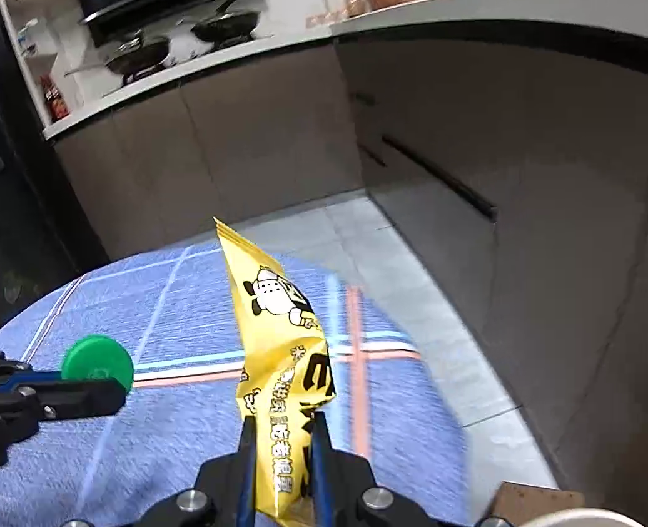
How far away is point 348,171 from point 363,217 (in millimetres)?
243

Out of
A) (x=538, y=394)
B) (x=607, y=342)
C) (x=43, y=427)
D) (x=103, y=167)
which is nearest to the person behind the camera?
(x=43, y=427)

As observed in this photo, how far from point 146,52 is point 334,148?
3.153 ft

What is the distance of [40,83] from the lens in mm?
1400

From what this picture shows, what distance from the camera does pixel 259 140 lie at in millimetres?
1552

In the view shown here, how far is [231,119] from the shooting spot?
1.48m

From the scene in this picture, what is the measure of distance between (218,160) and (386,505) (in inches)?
64.38

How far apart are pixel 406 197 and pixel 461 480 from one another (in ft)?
3.71

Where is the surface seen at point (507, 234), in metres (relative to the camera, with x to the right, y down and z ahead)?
(0.345, -0.065, 0.667)

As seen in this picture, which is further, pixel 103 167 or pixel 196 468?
pixel 103 167

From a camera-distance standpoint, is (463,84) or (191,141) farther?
(191,141)

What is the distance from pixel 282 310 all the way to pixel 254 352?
1.7 cm

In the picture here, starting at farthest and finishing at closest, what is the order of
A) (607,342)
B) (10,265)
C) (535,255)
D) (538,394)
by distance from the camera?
1. (10,265)
2. (538,394)
3. (535,255)
4. (607,342)

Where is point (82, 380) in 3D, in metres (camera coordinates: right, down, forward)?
(-0.091, 0.041, 0.119)

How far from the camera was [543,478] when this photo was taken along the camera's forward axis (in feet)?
1.97

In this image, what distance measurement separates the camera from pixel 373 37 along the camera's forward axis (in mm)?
992

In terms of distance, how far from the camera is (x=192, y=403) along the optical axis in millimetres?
219

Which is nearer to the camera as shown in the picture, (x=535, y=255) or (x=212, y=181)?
(x=535, y=255)

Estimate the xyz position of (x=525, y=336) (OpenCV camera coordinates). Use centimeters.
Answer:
(39.9, 12.7, 67.5)

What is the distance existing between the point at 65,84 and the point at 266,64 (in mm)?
1175

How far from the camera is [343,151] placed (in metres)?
1.65

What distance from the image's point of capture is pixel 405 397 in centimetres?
19.4

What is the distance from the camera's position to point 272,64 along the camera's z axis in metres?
1.40
